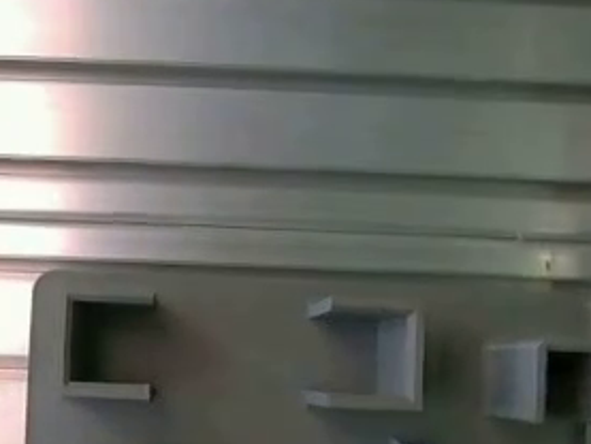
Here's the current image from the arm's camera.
- depth of point [37, 295]: 12.6 inches
- point [338, 336] depth (from camera): 13.2 inches
- point [451, 295] to point [338, 336] straight line: 1.9 inches
- point [485, 344] depth estimate: 13.6 inches
- depth at point [154, 421]: 12.5 inches
- point [321, 261] distance from lens: 13.6 inches
